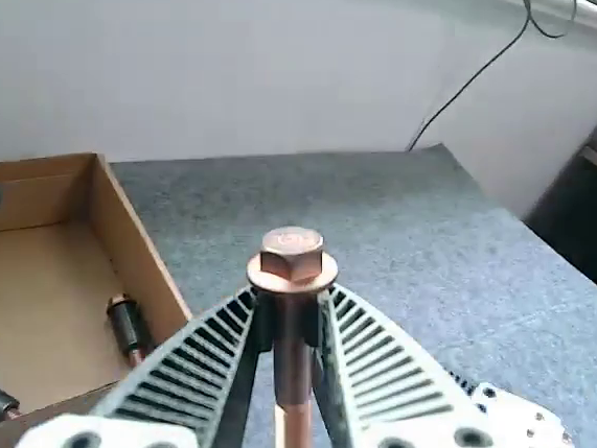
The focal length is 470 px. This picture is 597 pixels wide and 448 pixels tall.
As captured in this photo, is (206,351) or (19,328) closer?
(206,351)

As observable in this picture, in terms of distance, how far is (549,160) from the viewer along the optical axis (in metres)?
0.96

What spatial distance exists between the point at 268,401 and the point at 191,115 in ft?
0.97

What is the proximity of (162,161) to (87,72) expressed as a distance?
0.398 ft

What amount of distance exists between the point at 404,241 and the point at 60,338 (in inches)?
13.78

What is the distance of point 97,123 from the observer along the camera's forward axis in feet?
1.45

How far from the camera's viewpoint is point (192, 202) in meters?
0.47

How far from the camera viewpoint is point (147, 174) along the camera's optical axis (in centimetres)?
47.6

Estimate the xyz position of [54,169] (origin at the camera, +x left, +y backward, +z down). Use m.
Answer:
(0.193, -0.374, -0.043)

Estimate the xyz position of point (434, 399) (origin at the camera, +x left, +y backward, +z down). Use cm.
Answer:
(-2.4, -8.6, 3.1)

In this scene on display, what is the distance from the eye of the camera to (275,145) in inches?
22.47

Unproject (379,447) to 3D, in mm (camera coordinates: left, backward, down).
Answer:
(-12, -73, 34)

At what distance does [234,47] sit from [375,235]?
0.800 feet

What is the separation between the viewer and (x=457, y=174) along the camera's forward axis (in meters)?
0.72

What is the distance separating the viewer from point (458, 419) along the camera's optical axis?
0.08m

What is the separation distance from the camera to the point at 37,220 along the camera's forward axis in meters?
0.39

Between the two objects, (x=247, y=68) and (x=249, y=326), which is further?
(x=247, y=68)

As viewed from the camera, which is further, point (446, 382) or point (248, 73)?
point (248, 73)

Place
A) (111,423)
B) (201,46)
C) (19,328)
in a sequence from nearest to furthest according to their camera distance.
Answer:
(111,423), (19,328), (201,46)

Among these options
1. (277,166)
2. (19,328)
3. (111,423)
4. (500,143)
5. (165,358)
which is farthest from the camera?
(500,143)

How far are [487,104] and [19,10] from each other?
24.85 inches

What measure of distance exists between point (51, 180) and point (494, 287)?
444mm

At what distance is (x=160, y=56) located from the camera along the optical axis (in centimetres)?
42.8
